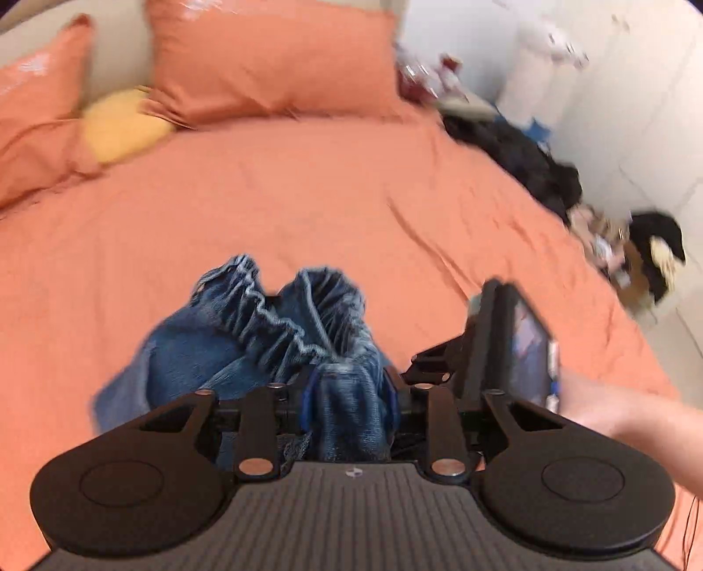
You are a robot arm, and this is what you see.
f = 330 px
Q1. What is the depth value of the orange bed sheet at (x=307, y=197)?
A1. 49.6cm

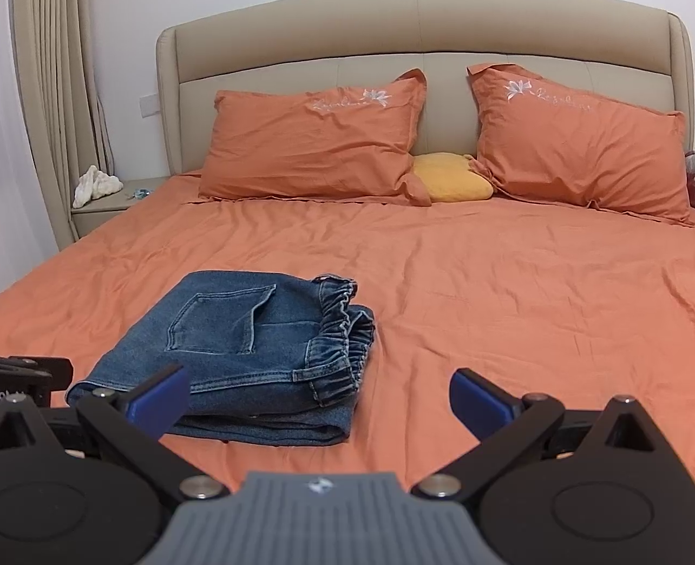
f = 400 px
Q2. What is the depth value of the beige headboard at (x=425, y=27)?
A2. 98.4cm

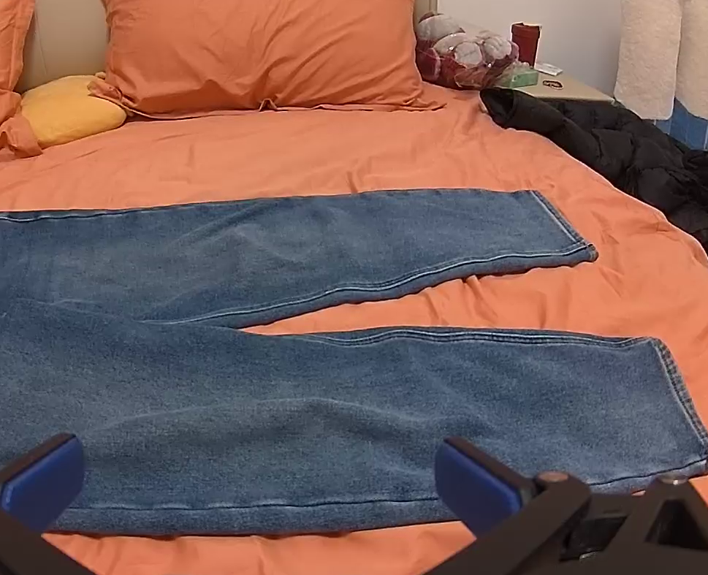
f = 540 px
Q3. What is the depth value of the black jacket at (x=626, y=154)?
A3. 100.0cm

